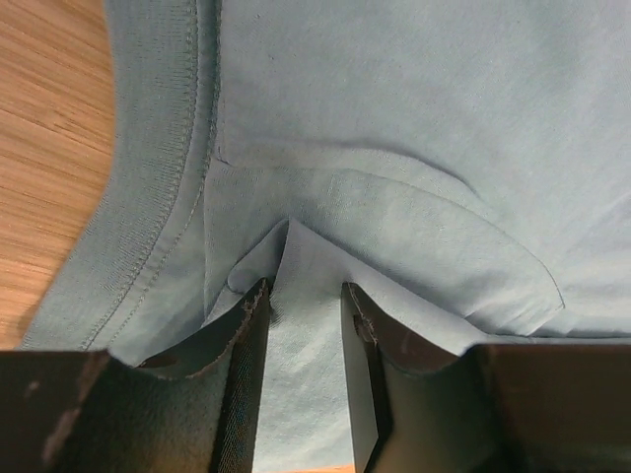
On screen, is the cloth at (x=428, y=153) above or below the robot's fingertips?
above
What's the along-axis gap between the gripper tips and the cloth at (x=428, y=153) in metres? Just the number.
0.035
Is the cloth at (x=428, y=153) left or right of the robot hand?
right
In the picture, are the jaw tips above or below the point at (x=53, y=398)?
above
